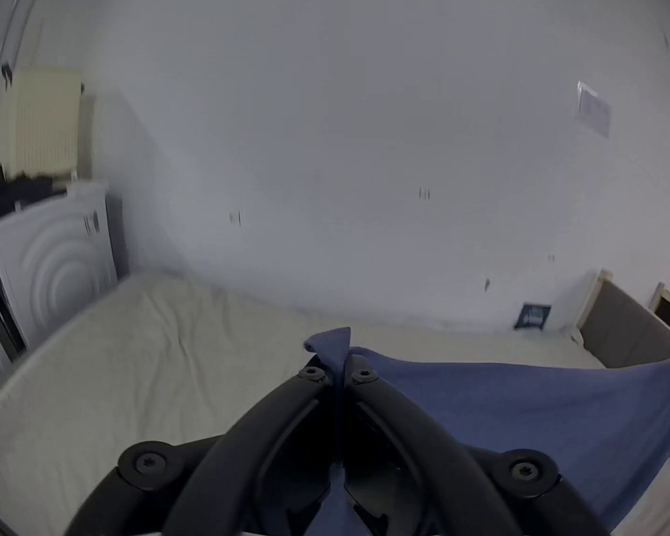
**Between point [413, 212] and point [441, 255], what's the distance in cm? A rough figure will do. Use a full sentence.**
Point [441, 255] lies at a distance from point [413, 212] of about 19 cm.

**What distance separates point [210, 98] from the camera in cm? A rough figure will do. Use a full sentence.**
The distance between the camera and point [210, 98] comes out to 75 cm.

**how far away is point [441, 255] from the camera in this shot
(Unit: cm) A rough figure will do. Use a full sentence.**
Point [441, 255] is at a depth of 91 cm.

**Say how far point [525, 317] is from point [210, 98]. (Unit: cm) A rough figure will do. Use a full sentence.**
The distance from point [525, 317] to point [210, 98] is 154 cm.

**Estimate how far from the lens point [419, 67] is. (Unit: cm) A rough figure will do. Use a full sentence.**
Measured from the camera, point [419, 67] is 65 cm away.

